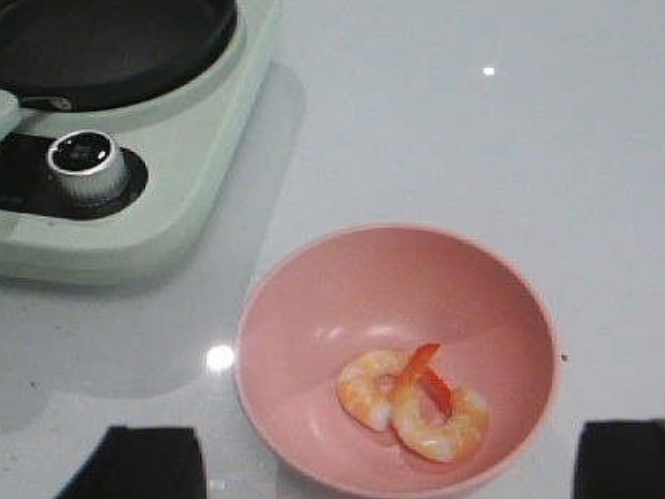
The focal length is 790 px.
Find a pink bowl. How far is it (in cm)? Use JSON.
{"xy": [386, 285], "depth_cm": 37.5}
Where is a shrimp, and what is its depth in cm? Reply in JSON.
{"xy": [454, 440], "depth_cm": 34.3}
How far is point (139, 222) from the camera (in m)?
0.368
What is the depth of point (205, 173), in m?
0.390
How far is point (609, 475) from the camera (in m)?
0.095
